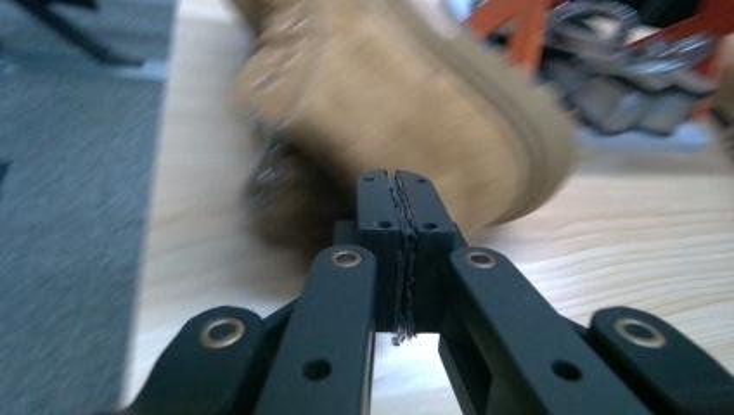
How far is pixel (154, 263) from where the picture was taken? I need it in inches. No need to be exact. 7
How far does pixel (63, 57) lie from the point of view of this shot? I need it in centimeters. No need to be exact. 107
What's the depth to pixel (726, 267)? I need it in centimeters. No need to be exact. 29
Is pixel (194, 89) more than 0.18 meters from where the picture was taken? yes
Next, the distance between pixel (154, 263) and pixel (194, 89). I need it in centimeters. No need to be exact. 13
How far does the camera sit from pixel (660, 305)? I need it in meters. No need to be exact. 0.25
